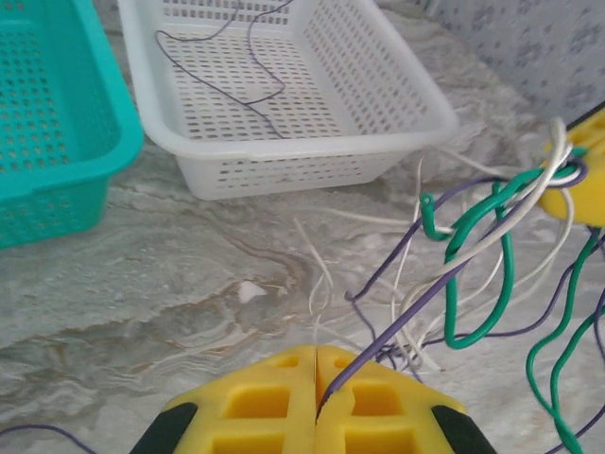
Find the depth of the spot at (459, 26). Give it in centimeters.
Approx. 74.1 cm.

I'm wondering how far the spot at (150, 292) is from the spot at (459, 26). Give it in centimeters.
Approx. 77.5 cm.

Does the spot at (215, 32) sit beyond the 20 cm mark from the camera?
Yes.

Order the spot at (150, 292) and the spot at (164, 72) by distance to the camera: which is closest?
The spot at (150, 292).

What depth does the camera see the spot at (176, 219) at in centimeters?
Approx. 31.8 cm.

